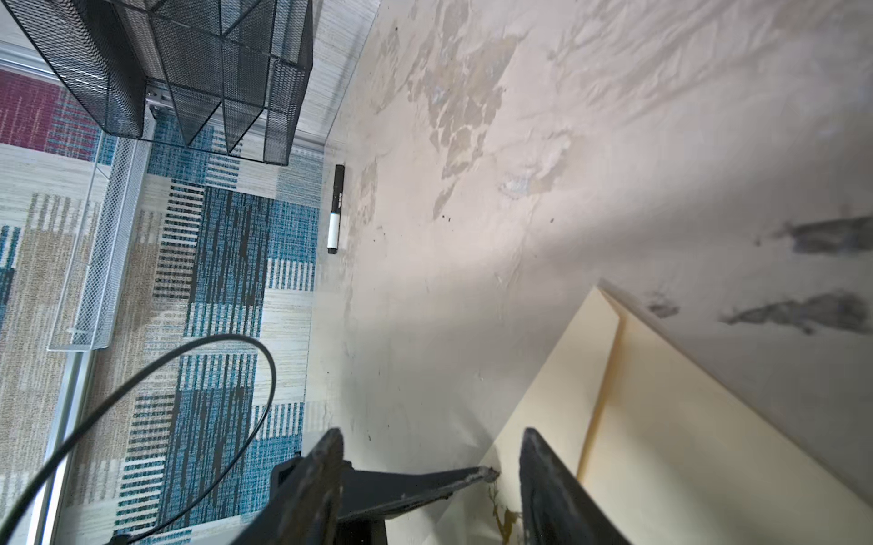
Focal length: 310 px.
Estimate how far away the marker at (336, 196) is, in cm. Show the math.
True span ≈ 14.7 cm
Endpoints: (331, 253), (339, 164)
Span in pixels = √((339 - 331)² + (253 - 164)²) = 89 px
Depth = focal length × true span / span in pixels = 310 × 14.7 / 89 = 51.2 cm
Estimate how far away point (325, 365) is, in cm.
52.3
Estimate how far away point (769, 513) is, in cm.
7.6
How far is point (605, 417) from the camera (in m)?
0.11
